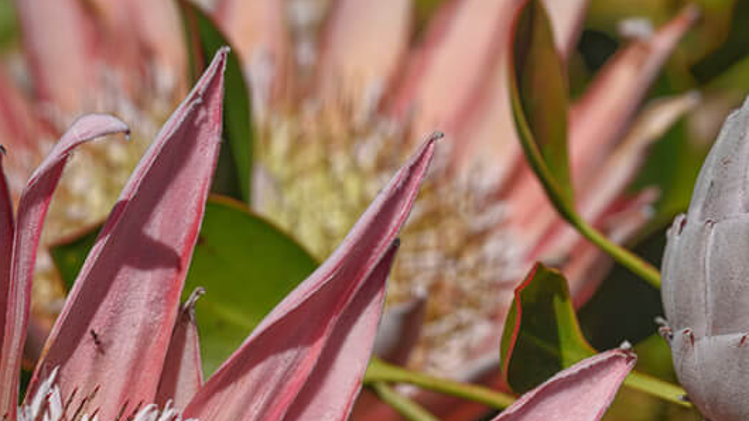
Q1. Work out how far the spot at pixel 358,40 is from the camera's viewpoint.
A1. Approx. 51.7 cm

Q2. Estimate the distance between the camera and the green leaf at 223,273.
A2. Approx. 36.1 cm

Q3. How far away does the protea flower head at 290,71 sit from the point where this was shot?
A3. Approx. 51.6 cm

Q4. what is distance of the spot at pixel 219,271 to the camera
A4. Approx. 36.0 cm

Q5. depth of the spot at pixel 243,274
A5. Approx. 36.3 cm

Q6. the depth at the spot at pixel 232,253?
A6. Approx. 36.0 cm

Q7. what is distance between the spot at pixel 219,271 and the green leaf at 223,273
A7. Approx. 0.1 cm

